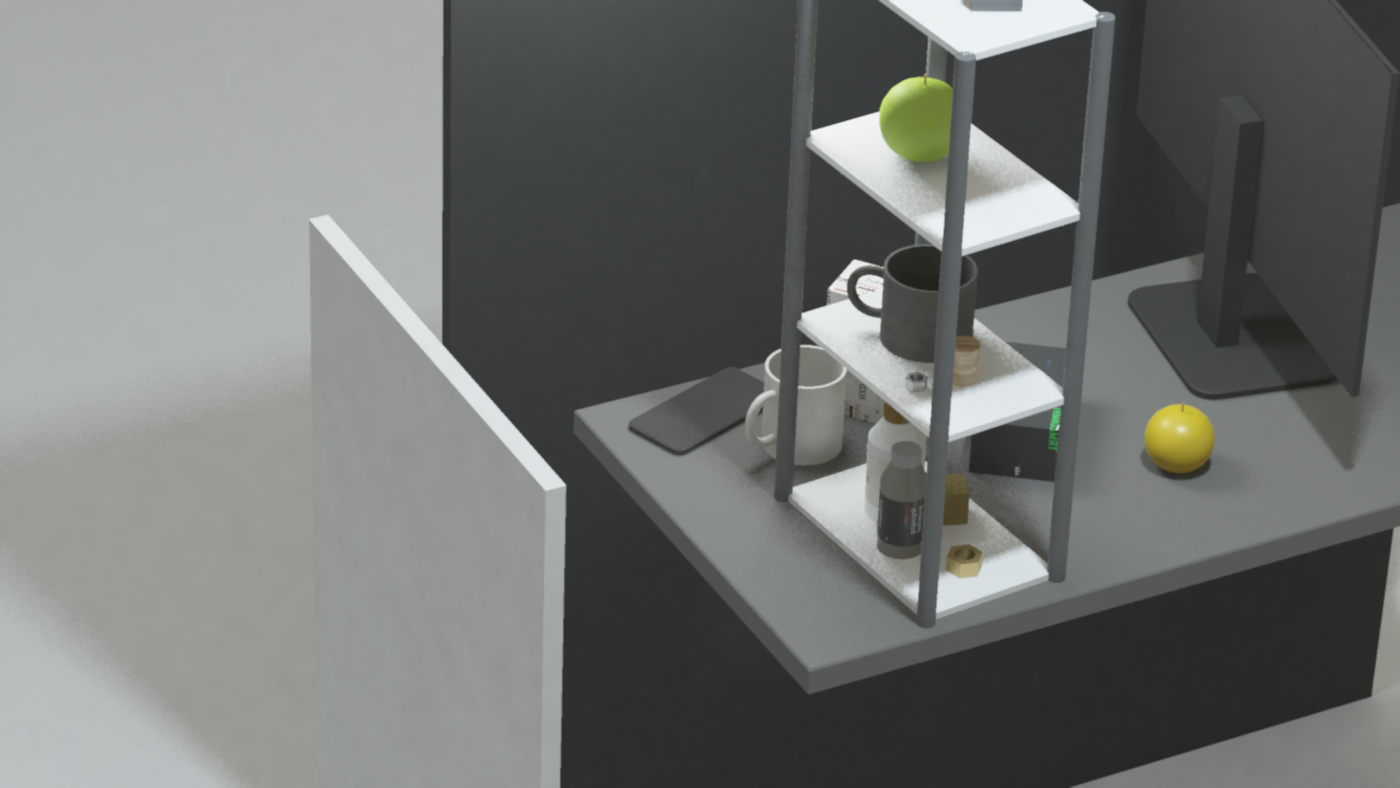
What's the range from the camera to the mug at (914,300), in m?
about 4.55 m
What distance is there between the monitor at (1270,188) and the phone at (700,411), in m?
about 0.63 m
I'm wondering how far the mug at (914,300) is from point (704,245). [m]
about 0.71 m
At what distance from the camera does point (770,447) appear, in m?
about 4.82 m
